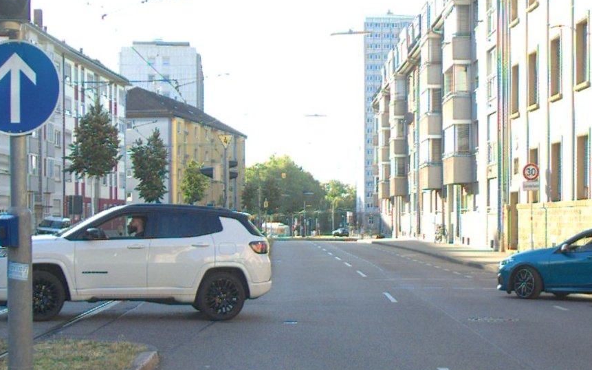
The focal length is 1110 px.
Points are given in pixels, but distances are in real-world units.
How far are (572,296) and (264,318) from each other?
27.6 feet

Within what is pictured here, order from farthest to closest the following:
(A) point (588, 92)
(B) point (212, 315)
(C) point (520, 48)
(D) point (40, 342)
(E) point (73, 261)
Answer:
(C) point (520, 48), (A) point (588, 92), (B) point (212, 315), (E) point (73, 261), (D) point (40, 342)

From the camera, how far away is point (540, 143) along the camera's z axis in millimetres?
39588

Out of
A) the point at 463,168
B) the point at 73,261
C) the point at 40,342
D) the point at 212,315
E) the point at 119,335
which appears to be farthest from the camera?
the point at 463,168

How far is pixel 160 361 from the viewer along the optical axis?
451 inches

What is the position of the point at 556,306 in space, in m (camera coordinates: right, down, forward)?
(4.64, 2.06, 19.60)

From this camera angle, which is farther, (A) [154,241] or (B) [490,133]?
(B) [490,133]

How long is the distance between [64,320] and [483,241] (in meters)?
36.5

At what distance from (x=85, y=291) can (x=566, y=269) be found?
983 centimetres

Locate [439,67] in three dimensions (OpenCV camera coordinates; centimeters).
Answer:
(820, -638, 6345)

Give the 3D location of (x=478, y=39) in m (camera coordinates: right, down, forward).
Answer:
(8.50, -6.45, 51.83)

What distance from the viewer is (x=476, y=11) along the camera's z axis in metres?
52.2

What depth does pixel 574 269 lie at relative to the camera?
840 inches

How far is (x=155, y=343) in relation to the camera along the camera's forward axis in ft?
43.3

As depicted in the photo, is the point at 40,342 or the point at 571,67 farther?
the point at 571,67

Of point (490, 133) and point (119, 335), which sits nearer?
point (119, 335)

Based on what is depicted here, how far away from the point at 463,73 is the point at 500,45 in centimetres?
1056

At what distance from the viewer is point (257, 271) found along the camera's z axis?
662 inches

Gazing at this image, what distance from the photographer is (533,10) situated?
4095 cm

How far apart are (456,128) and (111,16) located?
107ft

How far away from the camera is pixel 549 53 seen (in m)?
38.7

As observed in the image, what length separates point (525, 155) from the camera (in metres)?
42.0

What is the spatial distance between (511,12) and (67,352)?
118ft
